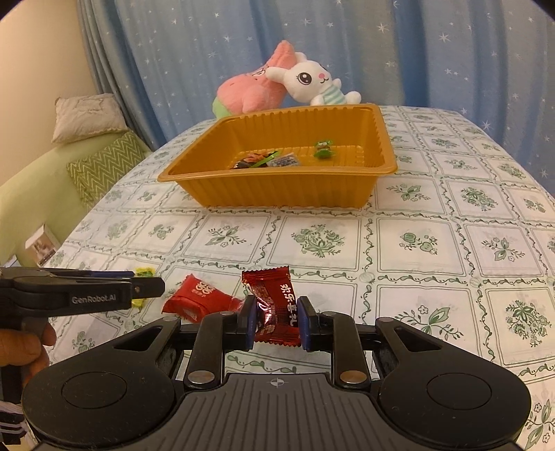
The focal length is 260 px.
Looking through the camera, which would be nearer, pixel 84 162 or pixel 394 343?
pixel 394 343

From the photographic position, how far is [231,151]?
1.406 ft

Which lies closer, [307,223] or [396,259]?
[396,259]

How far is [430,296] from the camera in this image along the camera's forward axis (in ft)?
0.582

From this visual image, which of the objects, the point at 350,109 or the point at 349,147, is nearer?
the point at 350,109

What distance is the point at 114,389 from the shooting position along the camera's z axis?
0.045 metres

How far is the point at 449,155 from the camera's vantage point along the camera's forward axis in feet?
1.094

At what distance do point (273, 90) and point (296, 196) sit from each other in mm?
334

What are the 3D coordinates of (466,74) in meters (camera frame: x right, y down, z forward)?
(0.527, -0.459, 0.462)

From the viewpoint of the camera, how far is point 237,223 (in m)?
0.297

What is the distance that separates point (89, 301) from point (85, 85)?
1.793 m

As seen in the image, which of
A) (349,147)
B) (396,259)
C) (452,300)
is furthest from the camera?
(349,147)

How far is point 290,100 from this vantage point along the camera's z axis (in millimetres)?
528

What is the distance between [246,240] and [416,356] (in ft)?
0.740

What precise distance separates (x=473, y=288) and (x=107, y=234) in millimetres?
465

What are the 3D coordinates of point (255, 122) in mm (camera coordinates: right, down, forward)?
(-37, -200, 411)

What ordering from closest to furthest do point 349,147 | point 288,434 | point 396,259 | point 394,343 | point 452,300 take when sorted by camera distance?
point 288,434, point 394,343, point 452,300, point 396,259, point 349,147

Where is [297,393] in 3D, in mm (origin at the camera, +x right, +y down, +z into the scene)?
(5, 35, 52)

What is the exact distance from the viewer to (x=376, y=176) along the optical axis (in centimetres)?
23.1

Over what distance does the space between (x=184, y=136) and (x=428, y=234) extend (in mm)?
657

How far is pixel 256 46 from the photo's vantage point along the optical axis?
0.739m

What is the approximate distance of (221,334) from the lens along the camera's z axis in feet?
0.258

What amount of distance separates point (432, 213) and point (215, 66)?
0.951 metres
